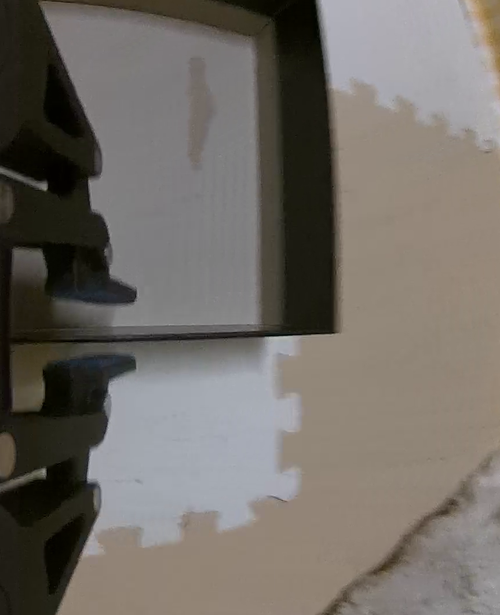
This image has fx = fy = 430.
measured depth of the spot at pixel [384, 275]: 11.6 inches
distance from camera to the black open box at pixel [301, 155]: 8.2 inches
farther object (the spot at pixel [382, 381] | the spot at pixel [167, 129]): The spot at pixel [382, 381]
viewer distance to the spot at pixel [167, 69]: 8.6 inches
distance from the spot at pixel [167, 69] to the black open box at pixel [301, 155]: 3.8 inches
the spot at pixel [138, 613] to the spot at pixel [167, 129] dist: 11.2 inches
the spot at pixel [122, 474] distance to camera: 8.1 inches
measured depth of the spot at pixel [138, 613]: 8.1 inches
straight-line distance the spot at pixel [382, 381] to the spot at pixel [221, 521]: 5.8 inches
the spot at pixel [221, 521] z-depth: 9.2 inches
